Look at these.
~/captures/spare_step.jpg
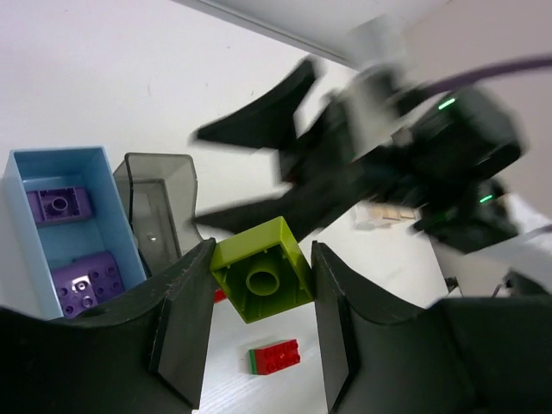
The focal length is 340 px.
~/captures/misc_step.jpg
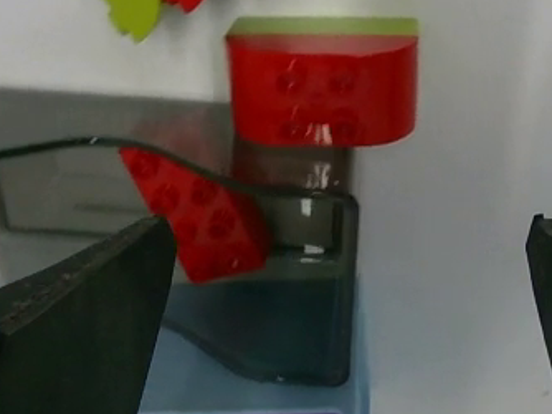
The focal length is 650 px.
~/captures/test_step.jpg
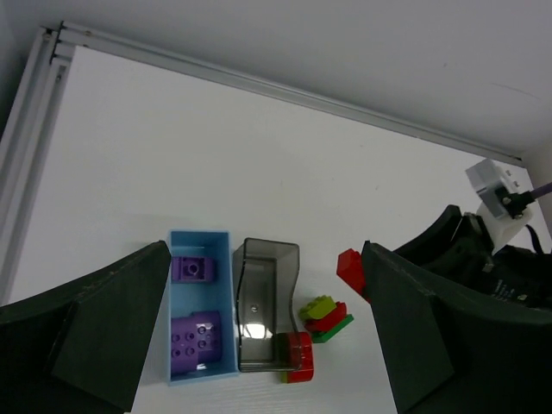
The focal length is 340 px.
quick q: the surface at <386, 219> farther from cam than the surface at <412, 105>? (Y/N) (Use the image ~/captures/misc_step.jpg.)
Y
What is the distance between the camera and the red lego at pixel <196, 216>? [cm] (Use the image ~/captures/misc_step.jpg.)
About 25.0 centimeters.
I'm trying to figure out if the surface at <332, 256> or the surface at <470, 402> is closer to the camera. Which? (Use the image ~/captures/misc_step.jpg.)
The surface at <332, 256>, I think.
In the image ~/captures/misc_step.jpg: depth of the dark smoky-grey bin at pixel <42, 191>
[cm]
Estimated at 28.5 centimeters.
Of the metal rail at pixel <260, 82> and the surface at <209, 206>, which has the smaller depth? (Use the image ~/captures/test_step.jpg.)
The nearer one is the surface at <209, 206>.
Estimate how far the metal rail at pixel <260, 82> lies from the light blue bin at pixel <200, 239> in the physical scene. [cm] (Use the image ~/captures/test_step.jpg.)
About 36.2 centimeters.
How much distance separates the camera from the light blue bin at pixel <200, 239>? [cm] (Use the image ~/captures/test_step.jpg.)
It's roughly 43.8 centimeters from the lens.
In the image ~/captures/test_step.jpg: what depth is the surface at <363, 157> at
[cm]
Maybe 68.0 centimeters.
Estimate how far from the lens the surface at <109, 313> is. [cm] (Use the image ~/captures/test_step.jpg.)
Roughly 9.9 centimeters.
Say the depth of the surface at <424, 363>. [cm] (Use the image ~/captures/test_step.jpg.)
Somewhere near 8.7 centimeters.
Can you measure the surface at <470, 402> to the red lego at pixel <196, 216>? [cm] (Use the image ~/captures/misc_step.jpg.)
roughly 17.1 centimeters
